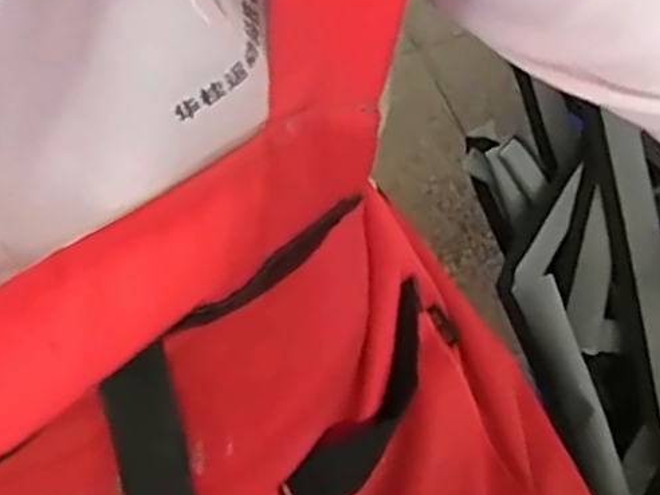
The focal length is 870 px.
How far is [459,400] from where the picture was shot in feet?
1.45

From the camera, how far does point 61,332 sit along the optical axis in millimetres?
233

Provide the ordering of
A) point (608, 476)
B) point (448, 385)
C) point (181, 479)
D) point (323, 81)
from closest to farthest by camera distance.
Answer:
point (323, 81), point (181, 479), point (448, 385), point (608, 476)

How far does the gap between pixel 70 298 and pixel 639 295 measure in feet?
1.36

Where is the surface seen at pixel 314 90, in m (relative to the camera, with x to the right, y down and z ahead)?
(-0.004, -0.043, 0.244)

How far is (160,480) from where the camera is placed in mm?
319

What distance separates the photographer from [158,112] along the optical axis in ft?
0.71

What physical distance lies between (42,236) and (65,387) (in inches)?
1.78

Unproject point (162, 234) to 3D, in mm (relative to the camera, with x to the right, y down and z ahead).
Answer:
(-44, -4, 237)

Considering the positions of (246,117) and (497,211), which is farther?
(497,211)

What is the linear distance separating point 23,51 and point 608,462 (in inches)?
15.66

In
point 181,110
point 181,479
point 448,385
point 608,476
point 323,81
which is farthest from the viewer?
point 608,476

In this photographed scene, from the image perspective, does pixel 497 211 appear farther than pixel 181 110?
Yes

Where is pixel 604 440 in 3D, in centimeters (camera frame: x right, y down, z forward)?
(15.9, 11.2, 49.4)

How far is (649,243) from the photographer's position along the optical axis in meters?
0.56

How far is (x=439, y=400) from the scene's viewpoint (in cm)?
43.8

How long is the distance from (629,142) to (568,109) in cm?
7.3

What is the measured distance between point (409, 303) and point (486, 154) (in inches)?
7.52

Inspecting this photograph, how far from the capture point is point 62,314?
0.761 ft

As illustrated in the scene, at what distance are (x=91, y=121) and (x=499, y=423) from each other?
0.933ft

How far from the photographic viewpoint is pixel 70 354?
9.36 inches

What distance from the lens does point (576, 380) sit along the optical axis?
50.0cm

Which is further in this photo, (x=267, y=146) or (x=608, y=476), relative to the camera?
(x=608, y=476)
